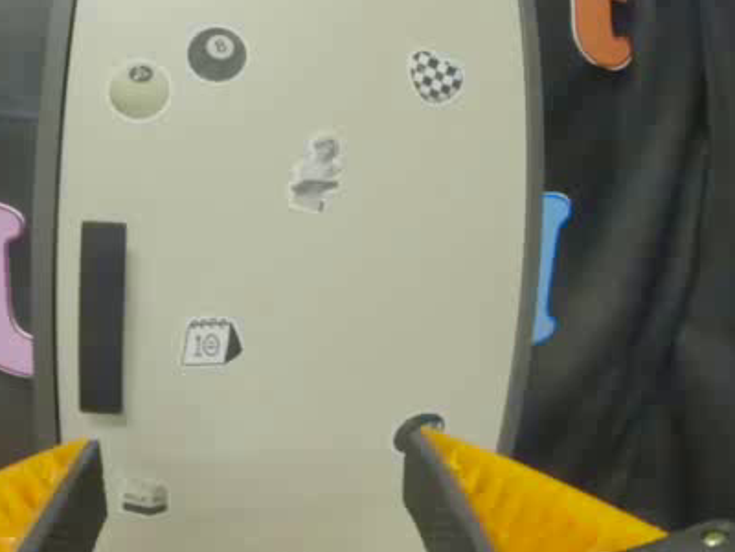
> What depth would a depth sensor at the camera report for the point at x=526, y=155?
42.8 centimeters, roughly.
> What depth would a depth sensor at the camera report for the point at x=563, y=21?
91.8 centimeters, roughly.
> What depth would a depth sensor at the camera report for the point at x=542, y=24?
90.8 centimeters, roughly.
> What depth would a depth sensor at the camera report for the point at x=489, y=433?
46.3 centimeters, roughly.
